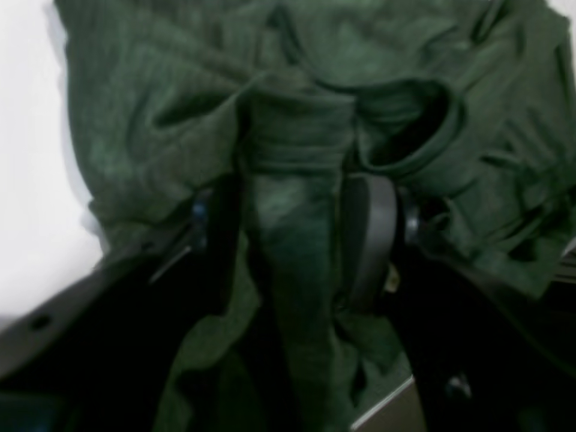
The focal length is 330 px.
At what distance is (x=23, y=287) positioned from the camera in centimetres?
9.9

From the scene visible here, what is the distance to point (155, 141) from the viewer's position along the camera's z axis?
0.317 feet

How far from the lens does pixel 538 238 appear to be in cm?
22.4

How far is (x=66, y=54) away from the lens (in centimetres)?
10.4

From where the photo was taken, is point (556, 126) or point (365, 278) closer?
point (365, 278)

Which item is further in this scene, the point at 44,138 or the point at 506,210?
the point at 506,210

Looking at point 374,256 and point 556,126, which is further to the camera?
point 556,126

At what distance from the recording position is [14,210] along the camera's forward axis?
98mm

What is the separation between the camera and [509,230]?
23.1 centimetres

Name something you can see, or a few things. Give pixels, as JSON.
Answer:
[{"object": "T-shirt", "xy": [290, 180]}]

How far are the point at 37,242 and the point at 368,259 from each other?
98mm

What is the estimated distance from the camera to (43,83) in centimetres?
10.2

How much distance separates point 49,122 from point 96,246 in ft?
0.133

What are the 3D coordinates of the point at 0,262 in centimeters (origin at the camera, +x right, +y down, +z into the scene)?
(-8.3, 1.3, 9.7)

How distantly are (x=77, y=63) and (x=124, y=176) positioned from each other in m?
0.037

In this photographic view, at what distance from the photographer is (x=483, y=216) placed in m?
0.218

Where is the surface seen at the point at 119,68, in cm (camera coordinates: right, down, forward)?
(-4.7, -4.1, 9.4)
